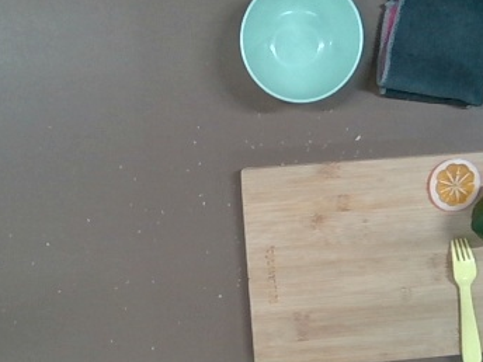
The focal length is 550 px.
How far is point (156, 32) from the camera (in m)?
0.572
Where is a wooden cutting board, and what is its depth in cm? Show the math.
Position in the image: (351, 285)
Opposite edges: (389, 158), (403, 358)
Size in pixels = sqrt((403 - 389)^2 + (358 - 158)^2) = 200 px
Real size: about 23.7 cm
Depth = focal length * real size / size in pixels = 550 * 23.7 / 200 = 65.2 cm
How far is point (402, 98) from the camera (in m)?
0.592
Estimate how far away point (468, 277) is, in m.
0.609
